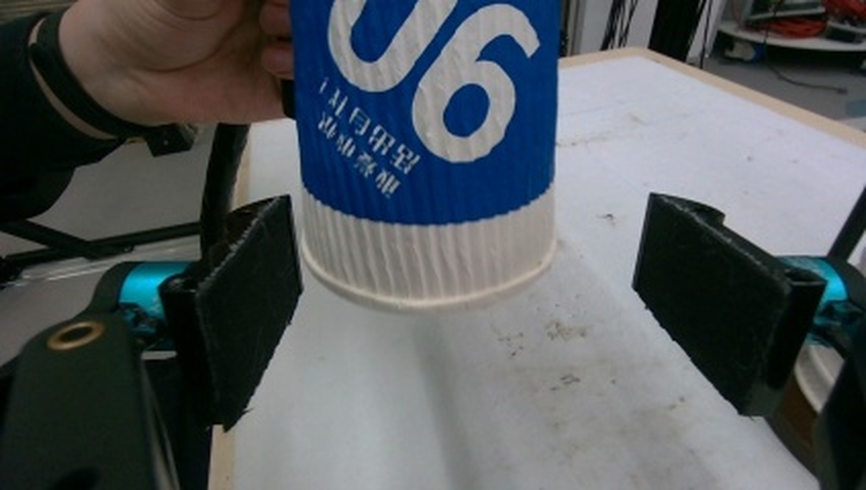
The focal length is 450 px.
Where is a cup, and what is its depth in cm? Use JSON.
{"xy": [425, 74], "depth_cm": 8.8}
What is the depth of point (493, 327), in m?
0.25
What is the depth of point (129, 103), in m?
0.22
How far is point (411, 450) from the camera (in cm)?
19.8
